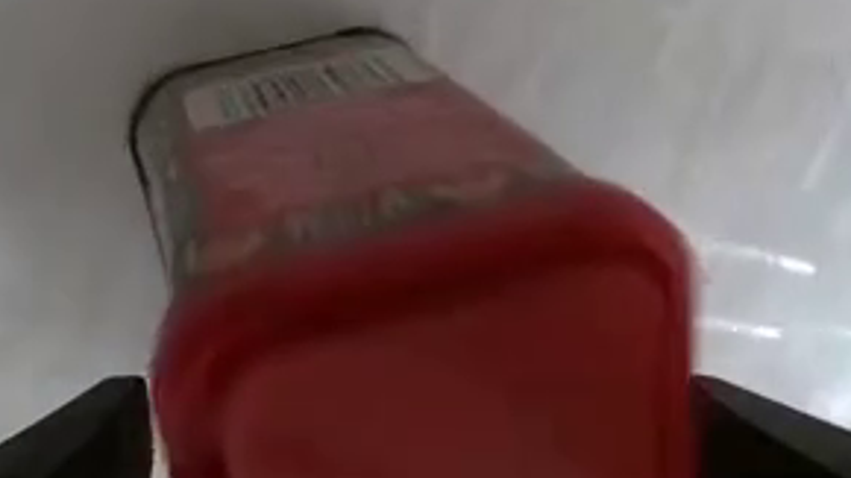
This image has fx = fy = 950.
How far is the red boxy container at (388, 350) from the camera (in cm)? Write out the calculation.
Real size: about 4.9 cm
Opposite edges: (155, 426), (688, 384)
Size in pixels = sqrt((688 - 155)^2 + (426 - 384)^2) = 535 px
Distance = focal length * real size / size in pixels = 950 * 4.9 / 535 = 8.7 cm
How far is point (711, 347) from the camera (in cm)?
19.5
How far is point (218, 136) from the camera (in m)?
0.12
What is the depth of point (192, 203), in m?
0.10
